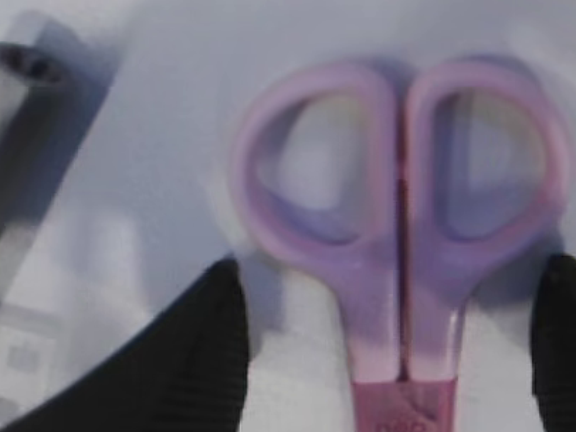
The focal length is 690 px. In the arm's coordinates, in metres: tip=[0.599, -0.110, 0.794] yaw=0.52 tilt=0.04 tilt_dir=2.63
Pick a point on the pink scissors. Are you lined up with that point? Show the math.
Pink scissors: pixel (403, 229)
Where the gripper would land: (386, 276)
Gap right in the image ≈ 0.003 m
Gap up in the image ≈ 0.011 m
Image right, in the arm's axes = (cos(yaw), sin(yaw)) = (cos(0.52), sin(0.52)) = (0.868, 0.497)
Image up, in the arm's axes = (-sin(yaw), cos(yaw)) = (-0.497, 0.868)
Move = gap right × image right + gap up × image up = 0.003 × (0.868, 0.497) + 0.011 × (-0.497, 0.868) = (-0.003, 0.011) m
New position = tip + move = (0.599, -0.110) + (-0.003, 0.011) = (0.596, -0.099) m
Distance to move = √((-0.003)² + 0.011²) = 0.011 m
Lined up (within 0.02 m)? 0.011 < 0.02, so yes
